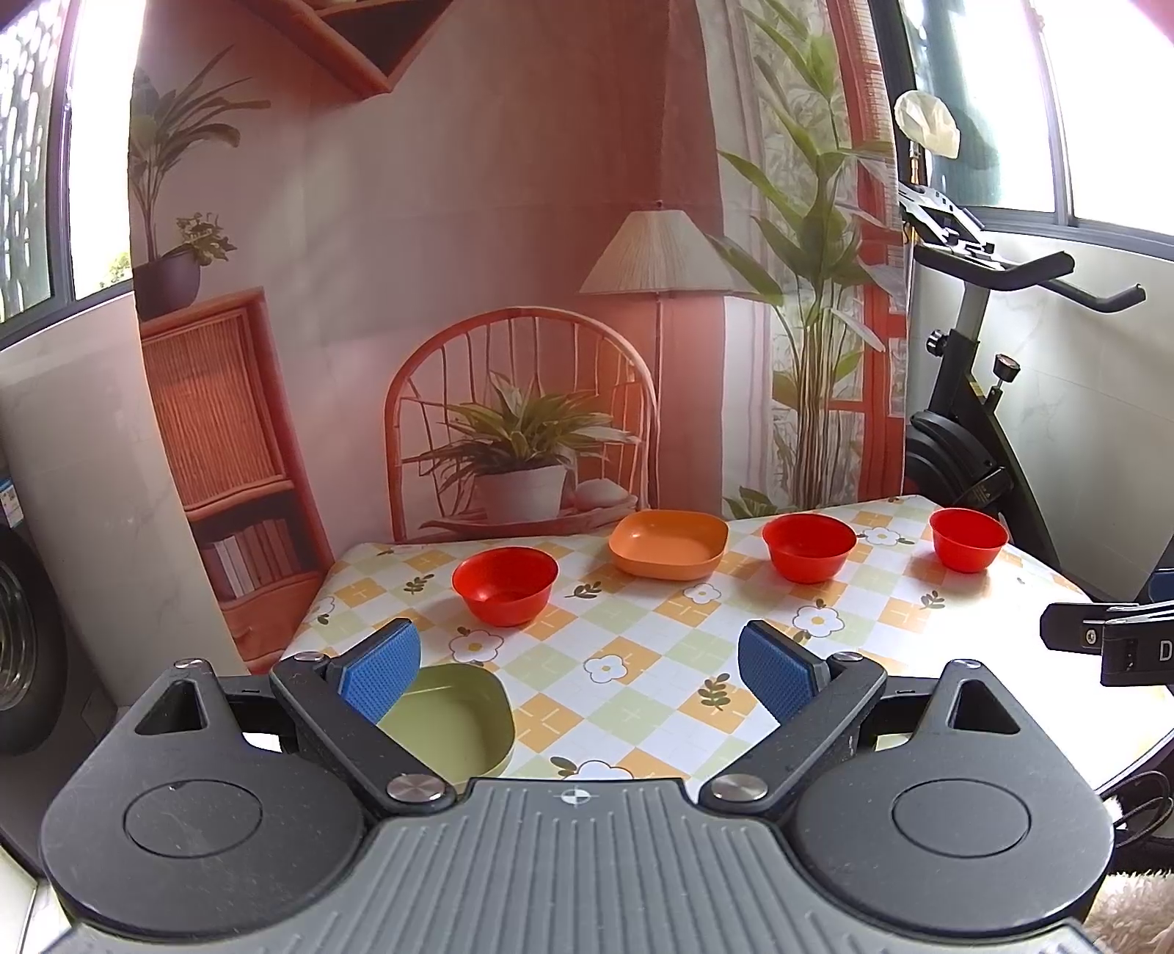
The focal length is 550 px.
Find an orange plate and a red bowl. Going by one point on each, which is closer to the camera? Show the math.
Orange plate: at (662, 544), depth ≈ 72.9 cm
Red bowl: at (503, 584), depth ≈ 64.7 cm
Depths: 64.7 < 72.9
Closer: red bowl
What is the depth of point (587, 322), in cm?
75.6
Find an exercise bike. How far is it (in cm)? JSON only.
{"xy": [960, 459], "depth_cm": 88.0}
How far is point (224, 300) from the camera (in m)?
0.60
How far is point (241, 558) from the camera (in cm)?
75.4
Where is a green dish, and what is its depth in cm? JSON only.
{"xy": [454, 720], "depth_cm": 45.8}
